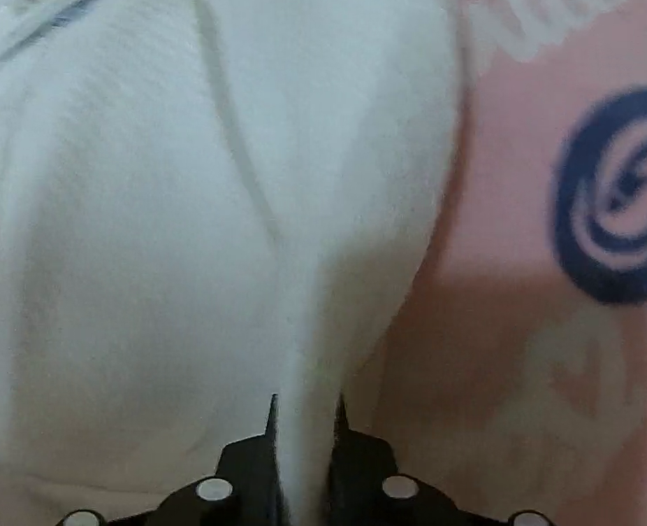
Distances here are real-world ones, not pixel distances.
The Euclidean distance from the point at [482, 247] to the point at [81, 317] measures 6.2 in.
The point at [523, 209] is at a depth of 5.5 in.
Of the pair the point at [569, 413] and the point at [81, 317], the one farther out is the point at [81, 317].
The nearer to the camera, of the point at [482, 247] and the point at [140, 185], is the point at [482, 247].
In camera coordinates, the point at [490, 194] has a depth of 5.7 in.
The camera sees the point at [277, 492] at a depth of 3.3 in.
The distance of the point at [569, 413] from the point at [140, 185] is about 7.2 in.
